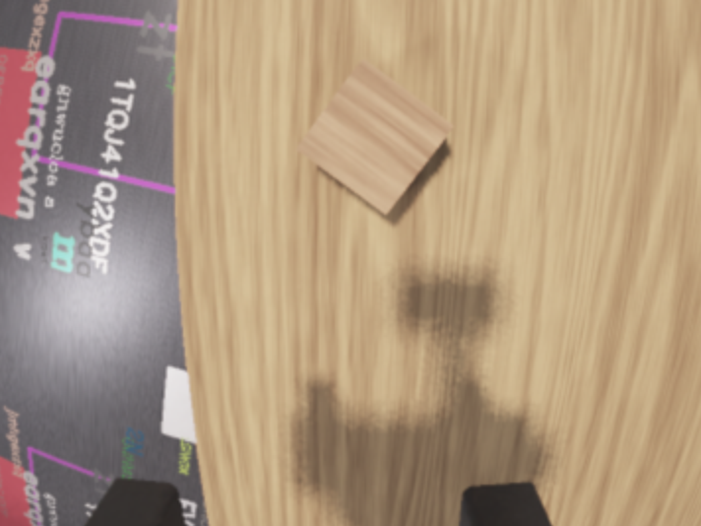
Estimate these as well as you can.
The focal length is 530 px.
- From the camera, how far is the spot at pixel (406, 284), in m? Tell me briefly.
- 0.234 m.
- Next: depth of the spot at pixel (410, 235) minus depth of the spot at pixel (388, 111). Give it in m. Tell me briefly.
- Around 0.050 m deeper.
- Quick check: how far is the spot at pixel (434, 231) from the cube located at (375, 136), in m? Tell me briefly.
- roughly 0.062 m
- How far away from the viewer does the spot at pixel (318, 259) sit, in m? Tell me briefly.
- 0.234 m from the camera.
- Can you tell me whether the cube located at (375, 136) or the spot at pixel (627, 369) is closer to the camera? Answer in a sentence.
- It's the cube located at (375, 136).
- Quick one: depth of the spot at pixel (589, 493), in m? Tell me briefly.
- Somewhere near 0.258 m.
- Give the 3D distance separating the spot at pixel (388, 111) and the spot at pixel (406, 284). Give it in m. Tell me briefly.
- ~0.084 m
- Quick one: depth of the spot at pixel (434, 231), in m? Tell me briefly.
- 0.227 m, roughly.
